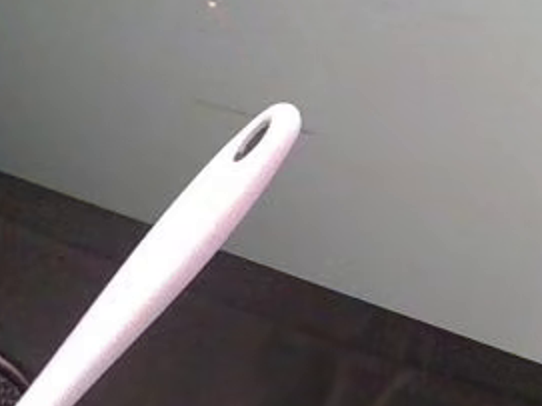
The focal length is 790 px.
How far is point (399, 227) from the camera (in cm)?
73.8
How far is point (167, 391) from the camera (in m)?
0.339
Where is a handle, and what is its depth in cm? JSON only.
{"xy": [217, 199], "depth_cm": 15.9}
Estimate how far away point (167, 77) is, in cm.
74.1
